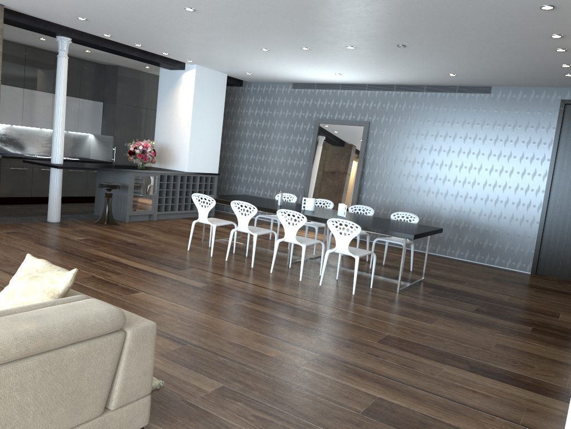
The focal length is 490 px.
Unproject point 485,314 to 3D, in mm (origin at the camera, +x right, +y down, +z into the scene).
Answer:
(2190, 1087, 5402)

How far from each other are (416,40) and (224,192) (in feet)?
21.6

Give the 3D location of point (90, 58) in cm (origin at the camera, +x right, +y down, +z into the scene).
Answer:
(-401, -320, 1016)

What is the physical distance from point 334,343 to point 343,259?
11.7ft

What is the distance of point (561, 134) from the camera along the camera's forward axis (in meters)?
7.86

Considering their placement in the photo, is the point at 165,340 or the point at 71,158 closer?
the point at 165,340

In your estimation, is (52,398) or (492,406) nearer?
(52,398)

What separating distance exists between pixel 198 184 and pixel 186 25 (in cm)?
409

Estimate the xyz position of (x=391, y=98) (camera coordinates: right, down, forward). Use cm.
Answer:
(198, -217, 927)

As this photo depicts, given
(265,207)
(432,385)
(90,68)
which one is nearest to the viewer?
(432,385)

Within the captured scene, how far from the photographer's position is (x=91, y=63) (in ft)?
34.7

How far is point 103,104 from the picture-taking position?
10987 mm

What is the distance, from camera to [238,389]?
3078mm

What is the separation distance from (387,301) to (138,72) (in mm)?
8283

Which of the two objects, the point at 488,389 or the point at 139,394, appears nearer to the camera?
the point at 139,394

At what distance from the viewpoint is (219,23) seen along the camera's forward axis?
6.13 metres

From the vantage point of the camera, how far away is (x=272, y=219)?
852 cm

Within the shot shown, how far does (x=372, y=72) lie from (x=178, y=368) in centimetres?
640

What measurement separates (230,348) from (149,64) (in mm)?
7947

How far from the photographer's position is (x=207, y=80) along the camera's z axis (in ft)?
32.1

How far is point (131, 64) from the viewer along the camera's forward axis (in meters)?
10.4

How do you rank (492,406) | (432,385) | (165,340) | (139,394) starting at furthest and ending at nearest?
(165,340) > (432,385) > (492,406) > (139,394)

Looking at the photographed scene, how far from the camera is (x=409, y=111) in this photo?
909 cm
